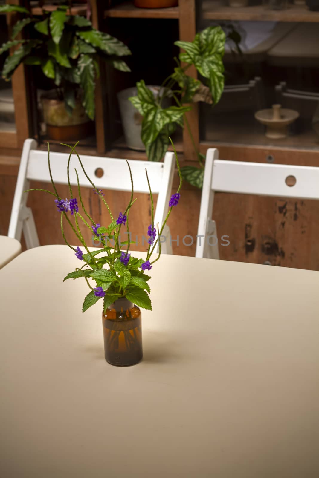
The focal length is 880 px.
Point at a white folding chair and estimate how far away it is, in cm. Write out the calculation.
Position in the image: (105, 182)
Opposite edges: (16, 188), (171, 182)
Span in pixels = sqrt((171 - 16)^2 + (188 - 182)^2) = 155 px
Physical span ≈ 38.5 cm
Distance = focal length * physical span / span in pixels = 880 * 38.5 / 155 = 218.6 cm
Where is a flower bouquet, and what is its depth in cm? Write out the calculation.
Position in the image: (112, 266)
Opposite edges: (75, 145), (133, 364)
Span in pixels = sqrt((133 - 75)^2 + (364 - 145)^2) = 227 px
Physical span ≈ 41.8 cm
Distance = focal length * physical span / span in pixels = 880 * 41.8 / 227 = 162.0 cm
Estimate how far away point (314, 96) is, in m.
2.521
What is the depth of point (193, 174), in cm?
255.1
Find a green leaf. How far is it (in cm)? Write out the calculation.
Position in the image: (207, 58)
Opposite edges: (200, 32), (217, 102)
Span in pixels = sqrt((217 - 200)^2 + (102 - 32)^2) = 72 px
Physical span ≈ 20.1 cm
Distance = focal length * physical span / span in pixels = 880 * 20.1 / 72 = 245.7 cm
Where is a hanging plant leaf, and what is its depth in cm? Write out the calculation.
Position in the image: (87, 83)
Opposite edges: (84, 55), (91, 119)
Span in pixels = sqrt((91 - 84)^2 + (119 - 55)^2) = 64 px
Physical span ≈ 18.5 cm
Distance = focal length * physical span / span in pixels = 880 * 18.5 / 64 = 254.4 cm
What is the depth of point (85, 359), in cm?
165.3
